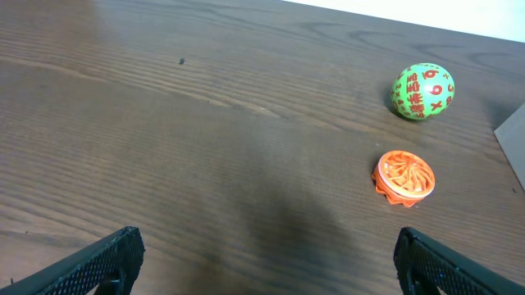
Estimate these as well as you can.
From the camera's view, to sweep the orange disc toy away from the gripper, do you sweep to the right?
[1] no [2] yes
Answer: [2]
Does dragging the green ball rightward take it away from the middle of the image?
[1] yes [2] no
Answer: [1]
If the gripper's shell got scuffed by the green ball, which side, left or right in the camera's view, would the scuff most likely be on?
[1] left [2] right
Answer: [2]
